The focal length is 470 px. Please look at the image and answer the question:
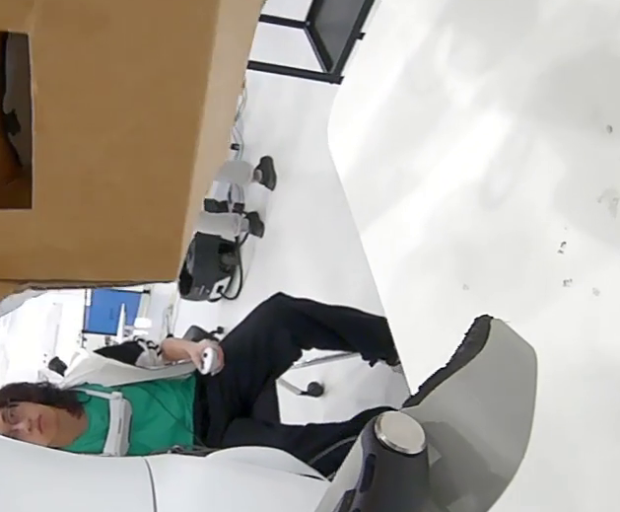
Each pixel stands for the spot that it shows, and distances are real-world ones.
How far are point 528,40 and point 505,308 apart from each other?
0.174 m

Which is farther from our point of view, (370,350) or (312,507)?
(370,350)

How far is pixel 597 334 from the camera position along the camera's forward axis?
0.286 m

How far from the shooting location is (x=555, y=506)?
0.954 ft

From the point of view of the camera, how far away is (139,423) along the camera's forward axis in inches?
45.69

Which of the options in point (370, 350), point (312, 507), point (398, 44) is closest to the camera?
point (312, 507)

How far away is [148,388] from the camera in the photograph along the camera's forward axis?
1.192 m

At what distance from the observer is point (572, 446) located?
288 mm

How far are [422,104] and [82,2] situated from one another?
402 millimetres

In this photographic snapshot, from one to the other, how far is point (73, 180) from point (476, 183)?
1.085 feet

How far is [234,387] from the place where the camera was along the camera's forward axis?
123.4cm

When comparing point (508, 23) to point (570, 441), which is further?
point (508, 23)

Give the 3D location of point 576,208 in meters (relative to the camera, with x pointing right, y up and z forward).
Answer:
(0.145, 0.026, 0.309)

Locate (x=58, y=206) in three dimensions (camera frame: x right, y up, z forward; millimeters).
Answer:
(-63, 13, 109)

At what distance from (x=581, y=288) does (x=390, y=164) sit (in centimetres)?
23.8

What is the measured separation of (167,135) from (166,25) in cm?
2.4

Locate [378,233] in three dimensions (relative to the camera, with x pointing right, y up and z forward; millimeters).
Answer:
(61, 22, 506)

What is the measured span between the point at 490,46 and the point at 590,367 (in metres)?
0.232

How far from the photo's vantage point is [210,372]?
120.7 centimetres

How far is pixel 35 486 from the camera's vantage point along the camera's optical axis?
345 millimetres

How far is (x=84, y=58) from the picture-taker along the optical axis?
9.6cm

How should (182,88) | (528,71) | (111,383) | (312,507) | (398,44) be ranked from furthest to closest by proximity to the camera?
(111,383)
(398,44)
(312,507)
(528,71)
(182,88)

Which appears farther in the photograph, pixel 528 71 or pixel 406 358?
pixel 406 358
